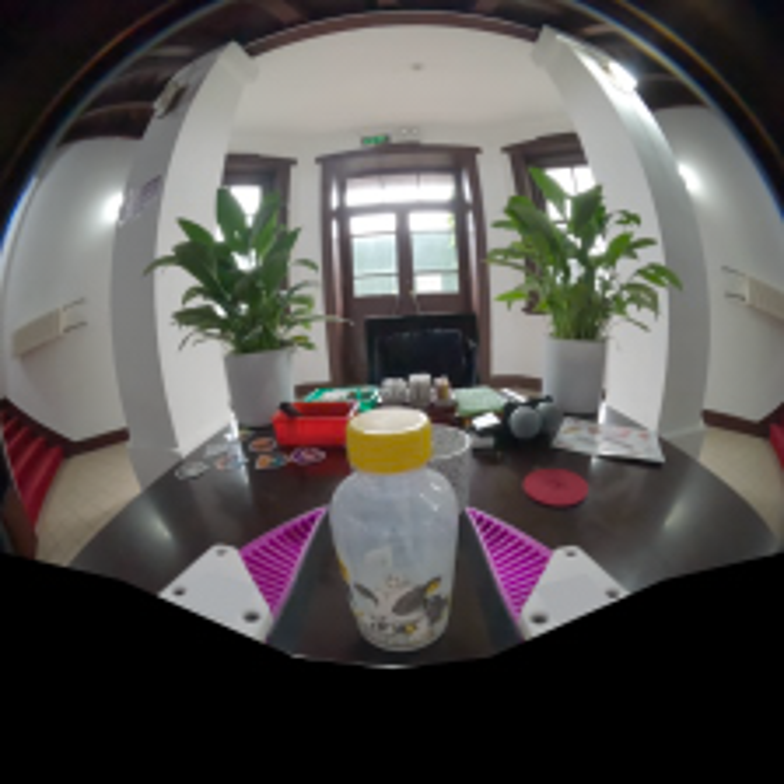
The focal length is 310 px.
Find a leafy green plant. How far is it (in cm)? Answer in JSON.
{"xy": [250, 306], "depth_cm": 54.0}
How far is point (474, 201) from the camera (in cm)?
280.8
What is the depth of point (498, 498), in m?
0.334
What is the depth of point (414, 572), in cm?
12.8
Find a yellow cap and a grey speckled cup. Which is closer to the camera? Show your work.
Yellow cap: pixel (383, 439), depth ≈ 12.8 cm
Grey speckled cup: pixel (449, 460), depth ≈ 28.2 cm
Depths: 12.8 < 28.2
Closer to the camera: yellow cap
